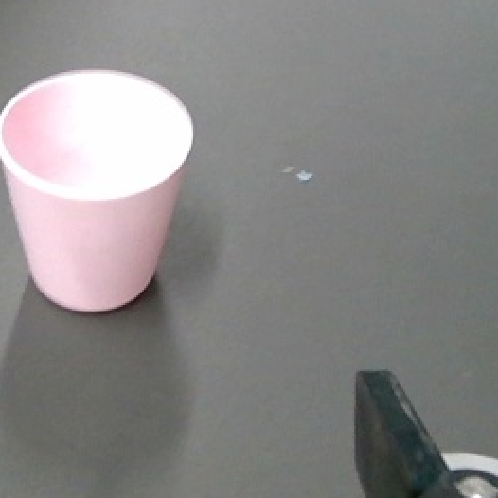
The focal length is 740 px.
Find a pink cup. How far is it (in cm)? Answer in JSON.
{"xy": [95, 142], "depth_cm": 32.2}
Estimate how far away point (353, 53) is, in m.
0.503
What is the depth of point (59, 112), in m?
0.312
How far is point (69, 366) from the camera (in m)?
0.298
